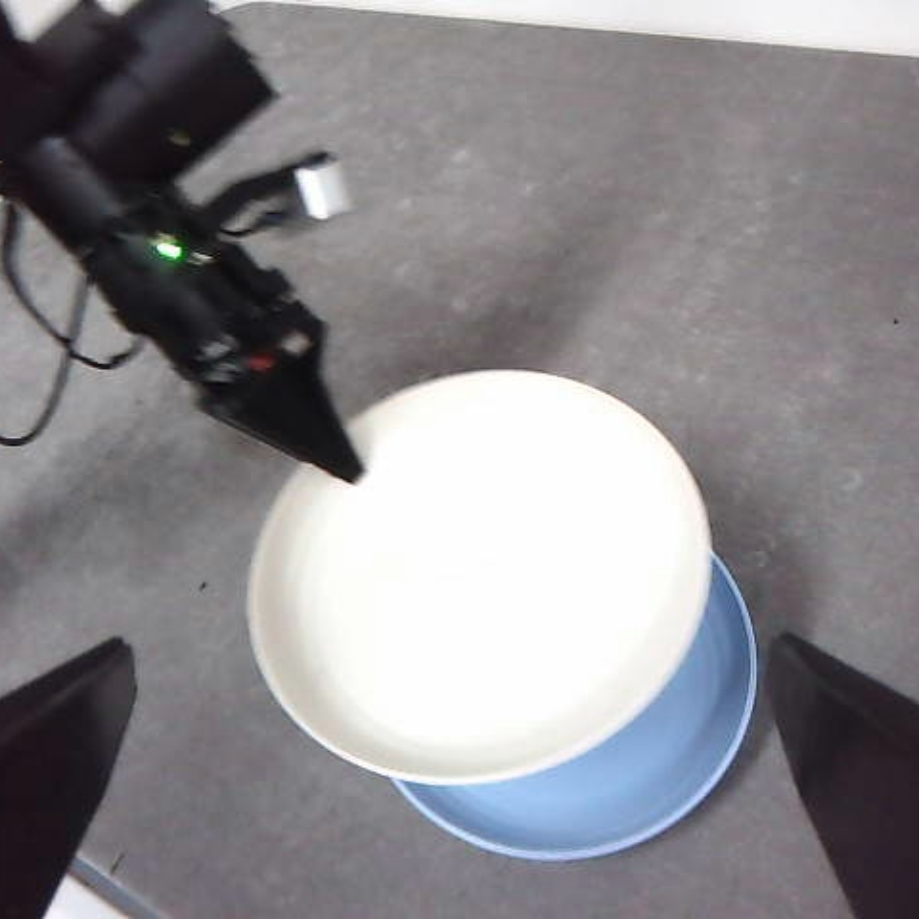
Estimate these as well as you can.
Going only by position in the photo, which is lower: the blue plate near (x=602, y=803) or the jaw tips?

The blue plate near (x=602, y=803).

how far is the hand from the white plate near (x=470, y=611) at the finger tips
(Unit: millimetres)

256 millimetres.

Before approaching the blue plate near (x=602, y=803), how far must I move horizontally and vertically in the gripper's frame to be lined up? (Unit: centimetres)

Right by 7.1 centimetres / down by 22.7 centimetres.

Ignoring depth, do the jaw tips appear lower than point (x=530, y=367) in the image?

Yes.

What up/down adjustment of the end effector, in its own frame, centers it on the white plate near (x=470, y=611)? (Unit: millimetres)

Down by 127 millimetres.

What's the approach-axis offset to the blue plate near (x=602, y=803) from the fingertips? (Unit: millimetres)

216 millimetres.

